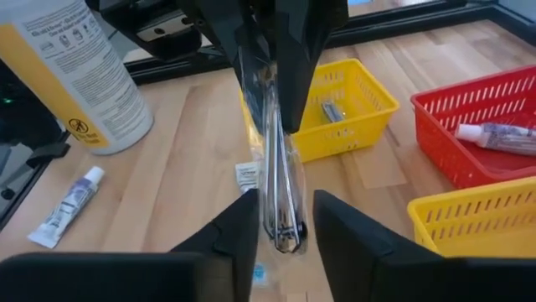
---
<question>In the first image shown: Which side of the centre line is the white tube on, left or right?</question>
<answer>left</answer>
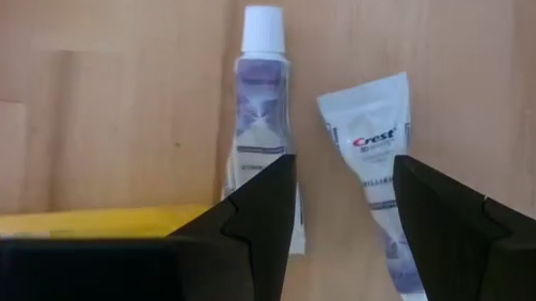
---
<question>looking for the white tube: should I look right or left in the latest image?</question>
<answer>right</answer>
